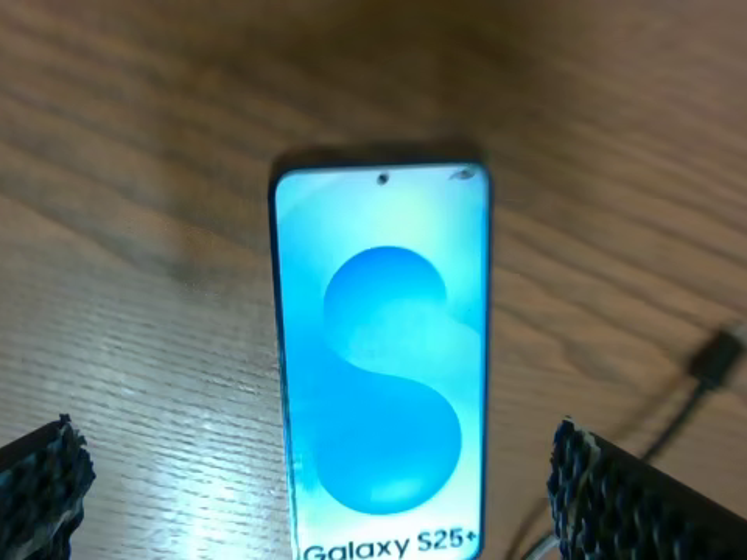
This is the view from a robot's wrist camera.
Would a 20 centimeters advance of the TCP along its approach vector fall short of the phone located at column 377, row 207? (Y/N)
N
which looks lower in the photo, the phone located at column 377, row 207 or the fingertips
the fingertips
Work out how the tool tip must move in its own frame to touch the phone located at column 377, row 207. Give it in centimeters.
1.8 centimeters right, then 2.0 centimeters up, then 8.9 centimeters forward
